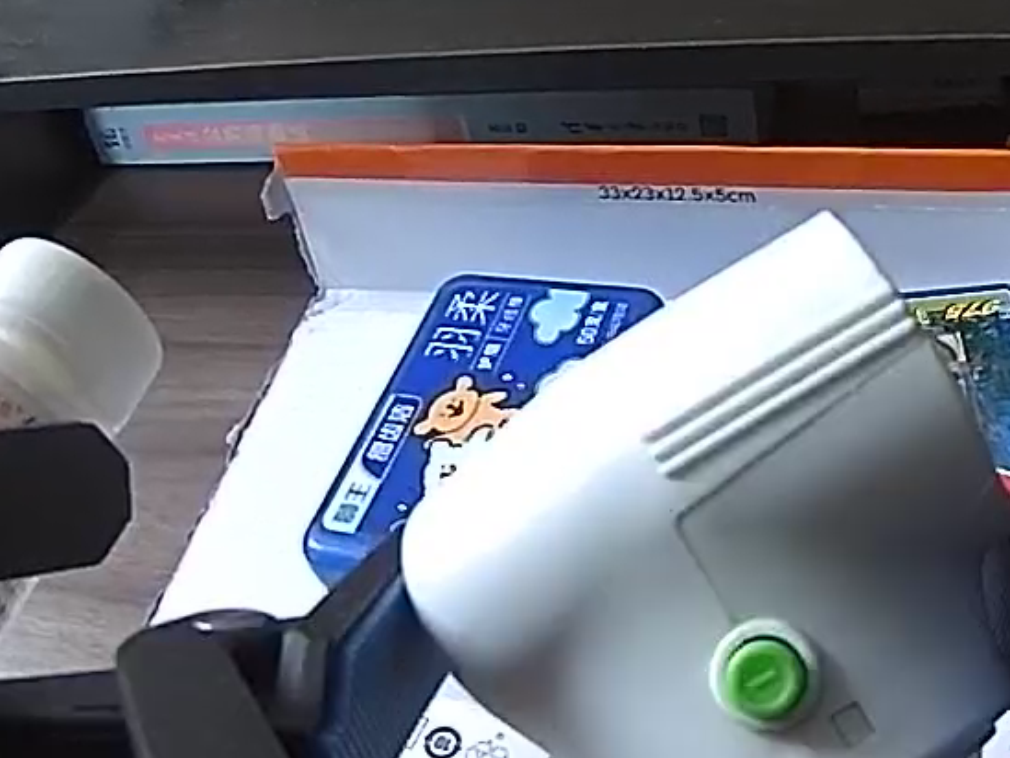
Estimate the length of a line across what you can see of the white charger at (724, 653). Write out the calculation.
Actual size ≈ 4.5 cm
Edge pixels: (557, 756), (1001, 485)
Size in the image = √((1001 − 557)² + (756 − 485)²) = 520 px
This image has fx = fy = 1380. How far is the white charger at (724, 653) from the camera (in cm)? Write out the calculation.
Distance from the camera = focal length × actual size / size in the image = 1380 × 4.5 / 520 = 11.9 cm
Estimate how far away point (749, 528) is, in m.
0.110
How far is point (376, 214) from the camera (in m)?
0.366
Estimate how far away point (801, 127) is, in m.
0.349
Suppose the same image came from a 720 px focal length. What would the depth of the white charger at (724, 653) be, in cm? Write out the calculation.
Distance from the camera = focal length × actual size / size in the image = 720 × 4.5 / 520 = 6.2 cm
